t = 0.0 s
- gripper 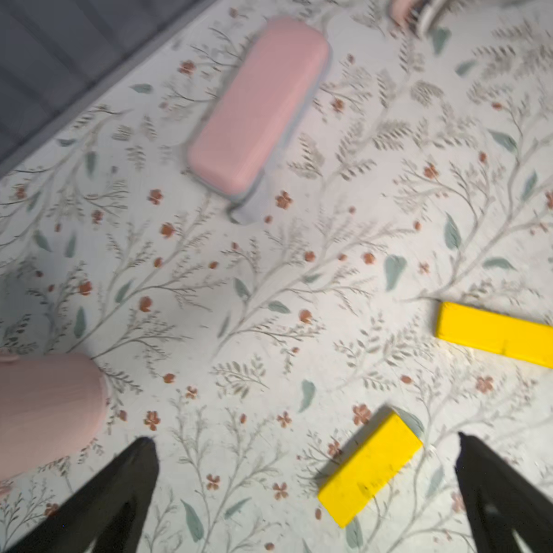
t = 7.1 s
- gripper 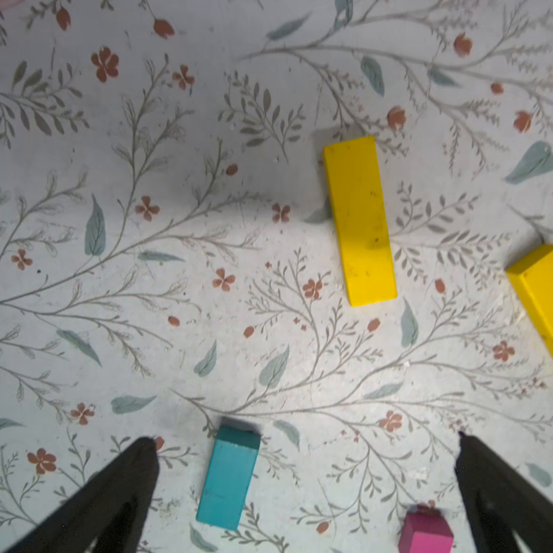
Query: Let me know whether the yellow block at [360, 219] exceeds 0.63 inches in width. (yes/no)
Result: Yes
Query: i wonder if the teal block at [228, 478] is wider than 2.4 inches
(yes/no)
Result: No
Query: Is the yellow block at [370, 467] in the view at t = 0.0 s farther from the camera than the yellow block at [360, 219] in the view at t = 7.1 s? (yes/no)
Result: Yes
